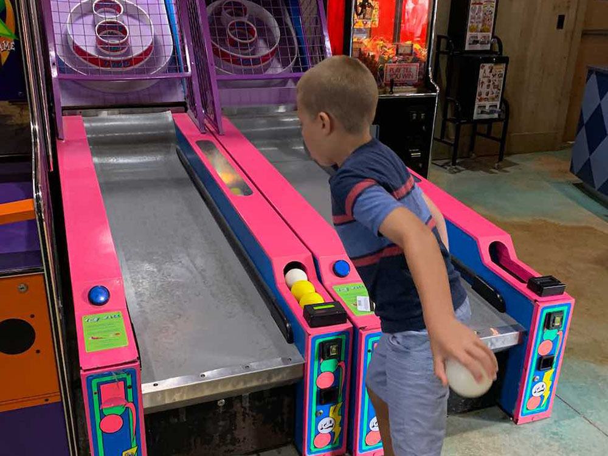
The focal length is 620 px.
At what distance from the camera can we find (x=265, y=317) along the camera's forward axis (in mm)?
2256

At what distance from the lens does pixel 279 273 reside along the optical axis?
7.26 ft

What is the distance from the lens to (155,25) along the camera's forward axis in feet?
12.6

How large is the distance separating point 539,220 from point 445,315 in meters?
3.80

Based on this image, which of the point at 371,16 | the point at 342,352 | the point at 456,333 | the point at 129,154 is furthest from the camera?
the point at 371,16

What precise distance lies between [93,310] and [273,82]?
8.49 feet

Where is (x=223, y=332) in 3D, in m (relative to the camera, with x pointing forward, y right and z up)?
(2.15, -0.28, -0.36)

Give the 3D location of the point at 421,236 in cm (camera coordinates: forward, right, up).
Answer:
(112, 21, -1)

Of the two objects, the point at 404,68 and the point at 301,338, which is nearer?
the point at 301,338

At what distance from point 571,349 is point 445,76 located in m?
3.50

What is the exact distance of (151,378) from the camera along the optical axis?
1896 mm

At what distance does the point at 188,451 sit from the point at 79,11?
107 inches

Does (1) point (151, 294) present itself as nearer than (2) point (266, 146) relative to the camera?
Yes

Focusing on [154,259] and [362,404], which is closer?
[362,404]

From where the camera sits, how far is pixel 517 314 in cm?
236

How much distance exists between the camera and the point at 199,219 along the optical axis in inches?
116

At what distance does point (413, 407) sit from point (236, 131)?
8.18ft

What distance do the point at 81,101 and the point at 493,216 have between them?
297 centimetres

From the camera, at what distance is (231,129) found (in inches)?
143

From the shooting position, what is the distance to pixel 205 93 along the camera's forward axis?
3.80m

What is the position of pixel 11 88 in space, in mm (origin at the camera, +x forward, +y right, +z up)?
(2459, -1165, 556)

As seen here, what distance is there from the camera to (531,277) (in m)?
2.34

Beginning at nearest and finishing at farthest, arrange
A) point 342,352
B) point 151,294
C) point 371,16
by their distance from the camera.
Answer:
point 342,352 < point 151,294 < point 371,16
